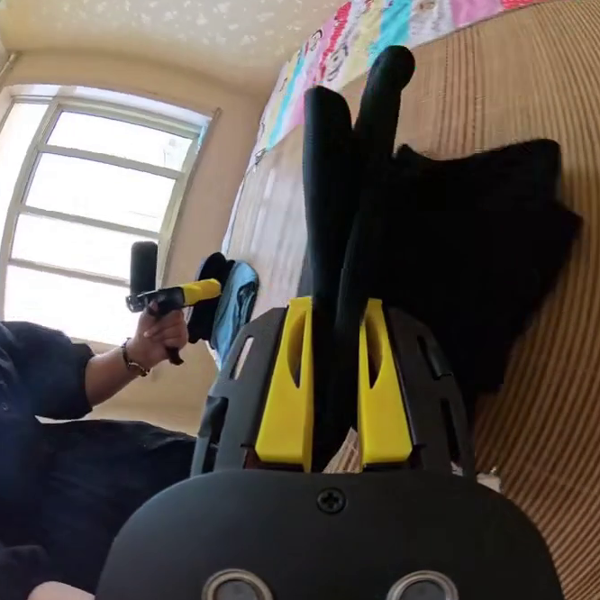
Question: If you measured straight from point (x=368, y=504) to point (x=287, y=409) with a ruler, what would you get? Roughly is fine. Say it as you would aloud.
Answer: Thirty-six millimetres

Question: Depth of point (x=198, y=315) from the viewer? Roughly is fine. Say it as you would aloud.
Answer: Nine hundred eight millimetres

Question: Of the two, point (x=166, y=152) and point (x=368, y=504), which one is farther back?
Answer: Point (x=166, y=152)

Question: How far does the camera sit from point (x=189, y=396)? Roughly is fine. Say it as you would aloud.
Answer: One thousand seven hundred sixty-eight millimetres

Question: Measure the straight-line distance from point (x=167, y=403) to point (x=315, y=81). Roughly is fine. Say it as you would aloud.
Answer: Two thousand one hundred twenty-eight millimetres

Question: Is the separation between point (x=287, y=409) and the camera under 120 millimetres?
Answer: Yes

